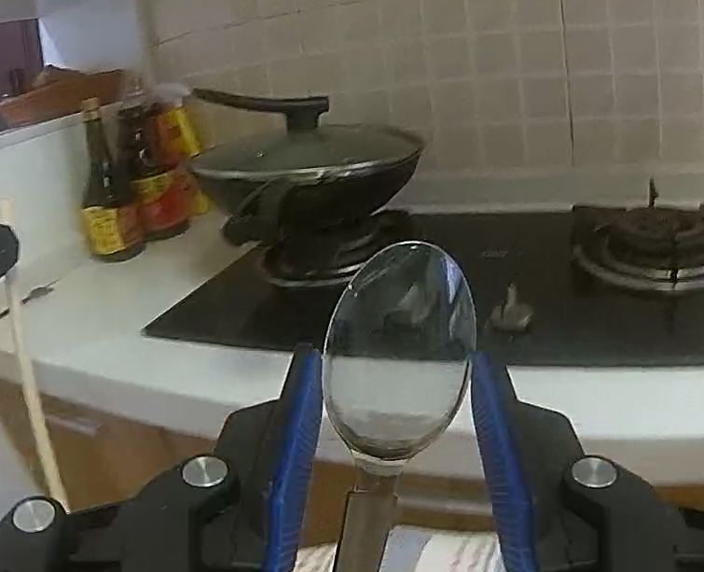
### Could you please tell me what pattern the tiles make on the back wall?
The tiles form a grid of small squares.

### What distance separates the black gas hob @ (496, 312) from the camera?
54.5 centimeters, roughly.

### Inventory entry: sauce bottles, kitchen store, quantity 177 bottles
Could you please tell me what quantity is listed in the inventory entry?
177 bottles

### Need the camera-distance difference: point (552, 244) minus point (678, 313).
21.2 centimeters, approximately.

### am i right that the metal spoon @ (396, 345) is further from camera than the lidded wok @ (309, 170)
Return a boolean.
false

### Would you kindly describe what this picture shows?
A gripper with blue-lined jaws holds up a shiny spoon-shaped utensil in front of a kitchen counter with a black gas hob, a lidded wok and some sauce bottles.

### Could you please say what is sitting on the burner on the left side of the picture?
It is a dark wok with a lid on it.

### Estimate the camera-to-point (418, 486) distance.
Roughly 47.4 centimeters.

